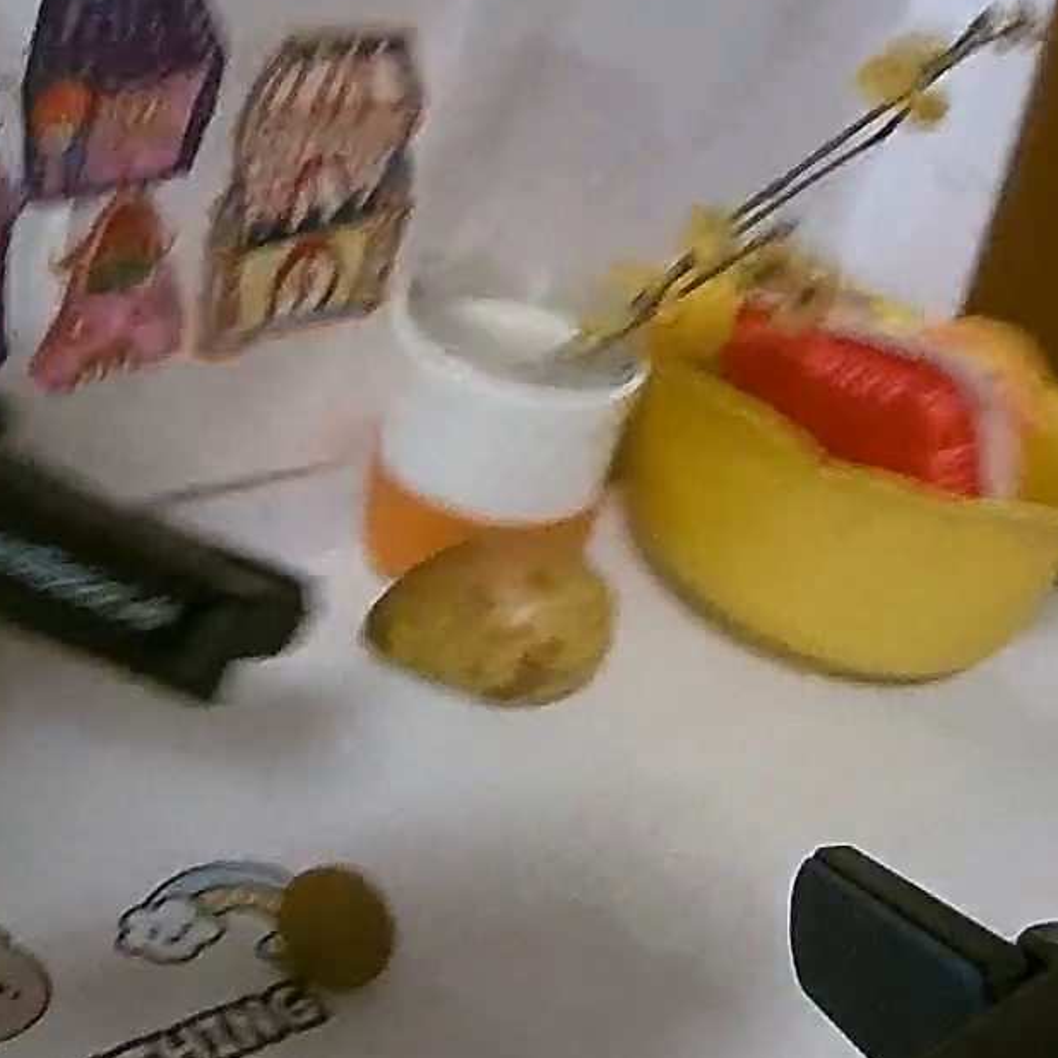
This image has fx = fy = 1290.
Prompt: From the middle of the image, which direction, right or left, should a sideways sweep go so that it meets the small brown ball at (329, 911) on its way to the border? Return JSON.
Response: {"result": "left"}

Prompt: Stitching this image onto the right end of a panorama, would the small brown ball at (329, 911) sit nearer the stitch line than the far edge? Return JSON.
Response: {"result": "yes"}

